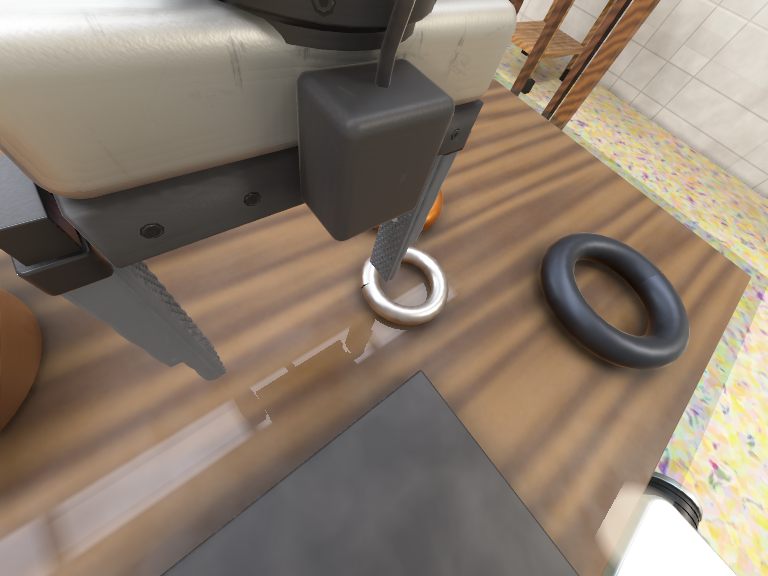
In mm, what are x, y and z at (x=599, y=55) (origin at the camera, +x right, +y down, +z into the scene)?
(617, -666, 849)

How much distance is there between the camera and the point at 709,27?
2.23 metres

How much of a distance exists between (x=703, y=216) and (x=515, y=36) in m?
1.88

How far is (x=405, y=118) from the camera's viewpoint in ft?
0.20

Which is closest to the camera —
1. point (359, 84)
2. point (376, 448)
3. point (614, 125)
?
point (359, 84)

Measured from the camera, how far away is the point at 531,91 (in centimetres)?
246.3

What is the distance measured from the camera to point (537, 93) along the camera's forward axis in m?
2.47

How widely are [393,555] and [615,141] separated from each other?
3.10 meters

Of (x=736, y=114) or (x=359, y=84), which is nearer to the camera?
(x=359, y=84)

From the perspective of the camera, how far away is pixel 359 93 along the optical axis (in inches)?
2.39

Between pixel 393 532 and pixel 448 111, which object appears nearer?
pixel 448 111

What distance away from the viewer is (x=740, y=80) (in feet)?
7.32

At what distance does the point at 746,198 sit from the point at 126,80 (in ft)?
12.19

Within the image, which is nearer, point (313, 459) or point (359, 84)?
point (359, 84)

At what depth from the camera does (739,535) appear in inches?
39.86

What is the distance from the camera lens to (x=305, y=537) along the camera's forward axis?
0.547 ft

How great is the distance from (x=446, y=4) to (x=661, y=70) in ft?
12.52

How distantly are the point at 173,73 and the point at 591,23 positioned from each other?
13.366ft

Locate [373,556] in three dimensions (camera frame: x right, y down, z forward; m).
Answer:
(-0.006, 0.153, 0.169)

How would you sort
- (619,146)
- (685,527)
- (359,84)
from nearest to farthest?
(359,84), (685,527), (619,146)

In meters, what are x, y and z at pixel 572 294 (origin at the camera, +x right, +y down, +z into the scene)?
(0.190, 0.007, 0.299)

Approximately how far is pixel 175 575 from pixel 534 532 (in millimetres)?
207

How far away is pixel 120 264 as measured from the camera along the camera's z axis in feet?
0.23
